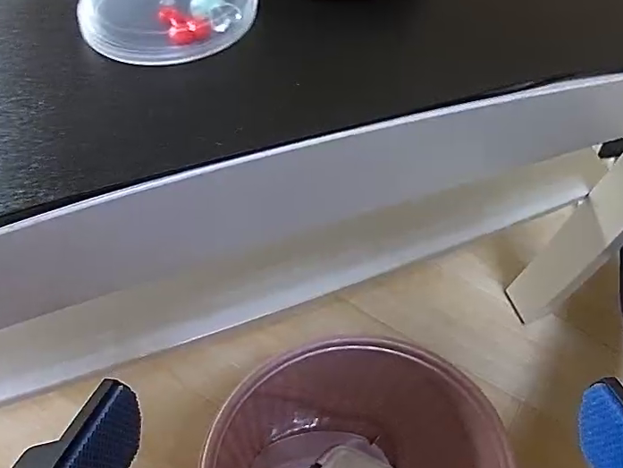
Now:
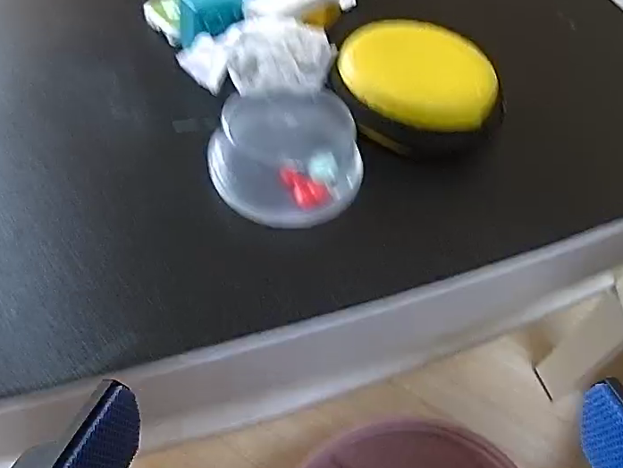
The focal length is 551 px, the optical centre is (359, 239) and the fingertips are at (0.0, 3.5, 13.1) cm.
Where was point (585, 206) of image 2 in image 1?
[536, 61]
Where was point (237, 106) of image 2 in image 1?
out of view
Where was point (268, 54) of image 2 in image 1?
out of view
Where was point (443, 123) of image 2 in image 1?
out of view
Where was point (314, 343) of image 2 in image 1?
[177, 195]
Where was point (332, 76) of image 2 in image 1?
out of view
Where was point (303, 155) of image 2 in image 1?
out of view
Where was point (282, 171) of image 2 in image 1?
[158, 6]
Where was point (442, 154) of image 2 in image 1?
out of view
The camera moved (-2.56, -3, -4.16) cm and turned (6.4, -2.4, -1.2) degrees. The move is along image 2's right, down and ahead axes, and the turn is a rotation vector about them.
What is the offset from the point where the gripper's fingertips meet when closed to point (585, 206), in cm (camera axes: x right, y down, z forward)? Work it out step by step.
Match in image 1: (536, 61)
Lens distortion: too large to triangulate
Estimated depth ≈ 23.6 cm
Right of the camera ≈ 10.3 cm
Down from the camera ≈ -1.5 cm
Offset = (right, down, depth) − fingertips = (10.3, -1.5, 23.6) − (0.0, 3.5, 13.1) = (10.3, -5.0, 10.5) cm
Would the fingertips close on that exact spot? no
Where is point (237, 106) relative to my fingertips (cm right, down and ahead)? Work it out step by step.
Match in image 1: out of view, so can't triangulate
Estimated depth ≈ 20.2 cm
Right of the camera ≈ -4.7 cm
Down from the camera ≈ -5.0 cm
Offset = (right, down, depth) − fingertips = (-4.7, -5.0, 20.2) − (0.0, 3.5, 13.1) = (-4.7, -8.5, 7.1) cm
Would the fingertips close on that exact spot? no
